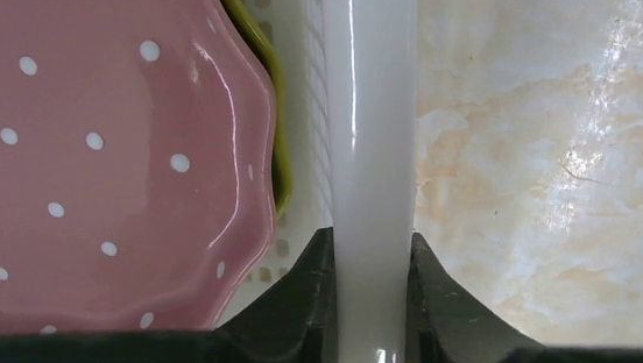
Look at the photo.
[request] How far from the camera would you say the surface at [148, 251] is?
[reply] Roughly 204 mm from the viewpoint.
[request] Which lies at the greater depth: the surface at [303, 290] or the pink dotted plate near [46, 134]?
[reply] The pink dotted plate near [46, 134], by depth.
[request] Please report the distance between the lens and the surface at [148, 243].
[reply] Around 203 mm.
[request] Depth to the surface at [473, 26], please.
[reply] I'd say 184 mm.
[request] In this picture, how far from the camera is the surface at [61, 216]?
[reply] 204 mm from the camera.
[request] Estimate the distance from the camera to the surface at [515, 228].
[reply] I'd say 216 mm.
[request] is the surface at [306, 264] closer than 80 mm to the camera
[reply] Nope.
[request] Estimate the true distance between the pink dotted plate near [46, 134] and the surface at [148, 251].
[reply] About 56 mm, straight-line.
